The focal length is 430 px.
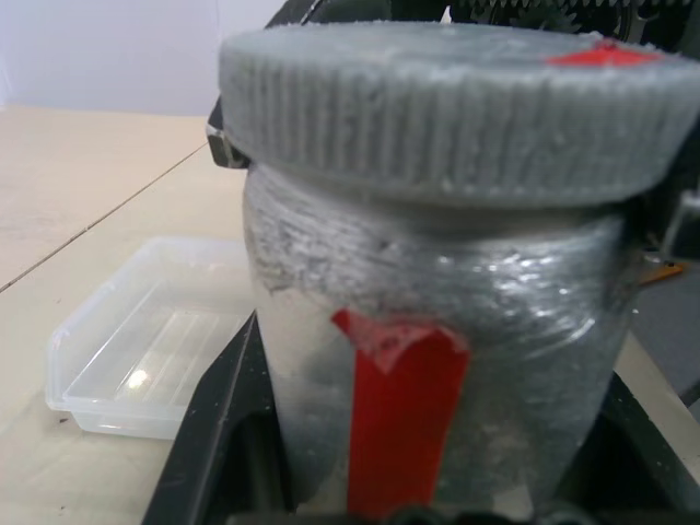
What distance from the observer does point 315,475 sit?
61 mm

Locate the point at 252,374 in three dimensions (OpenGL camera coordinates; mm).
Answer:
(-15, -16, -64)

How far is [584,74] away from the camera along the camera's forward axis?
4.3 cm

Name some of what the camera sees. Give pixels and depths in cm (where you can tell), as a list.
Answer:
- box (143, 340)
- jar (436, 361): 5.6 cm

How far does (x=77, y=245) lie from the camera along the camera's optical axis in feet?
1.110

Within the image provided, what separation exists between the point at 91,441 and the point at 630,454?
20.8cm

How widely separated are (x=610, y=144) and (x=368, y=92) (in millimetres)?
27

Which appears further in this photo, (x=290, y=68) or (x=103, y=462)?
(x=103, y=462)

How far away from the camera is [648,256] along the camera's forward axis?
0.061 m

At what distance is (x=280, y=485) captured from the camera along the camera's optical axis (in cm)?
6.4

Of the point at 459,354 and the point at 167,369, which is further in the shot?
the point at 167,369

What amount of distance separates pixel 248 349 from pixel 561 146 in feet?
0.171

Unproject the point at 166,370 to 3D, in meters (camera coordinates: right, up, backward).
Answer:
(-0.095, -0.055, -0.223)

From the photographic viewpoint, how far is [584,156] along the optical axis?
0.154ft

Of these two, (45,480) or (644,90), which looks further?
(45,480)

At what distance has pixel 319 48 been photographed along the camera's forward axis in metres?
0.050

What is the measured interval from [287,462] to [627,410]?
0.052 meters

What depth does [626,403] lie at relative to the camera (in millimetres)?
65
